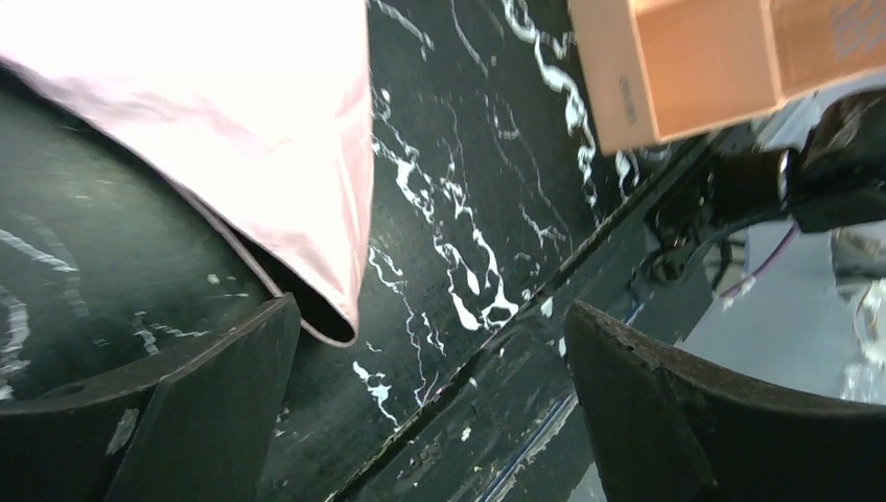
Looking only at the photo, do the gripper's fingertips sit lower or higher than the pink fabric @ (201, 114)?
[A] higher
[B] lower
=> [B]
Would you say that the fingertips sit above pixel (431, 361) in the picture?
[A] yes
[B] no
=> [A]
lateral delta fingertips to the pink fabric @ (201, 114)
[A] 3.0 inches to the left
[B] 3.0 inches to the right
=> [A]
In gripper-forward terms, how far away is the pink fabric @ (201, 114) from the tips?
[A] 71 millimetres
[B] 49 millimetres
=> [B]
